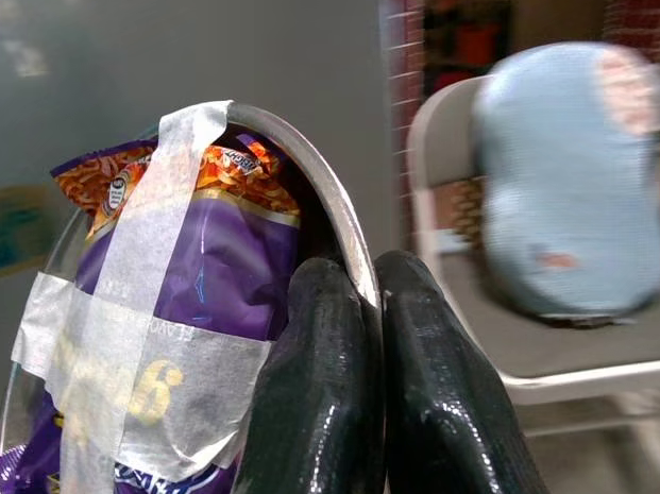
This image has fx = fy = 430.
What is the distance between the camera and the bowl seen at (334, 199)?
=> 10.3 centimeters
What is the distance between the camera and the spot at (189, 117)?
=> 13.8 centimeters
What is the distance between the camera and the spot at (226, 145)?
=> 13.1 centimeters
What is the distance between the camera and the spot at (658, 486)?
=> 86.1 centimeters
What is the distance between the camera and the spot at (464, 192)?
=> 84.7 centimeters
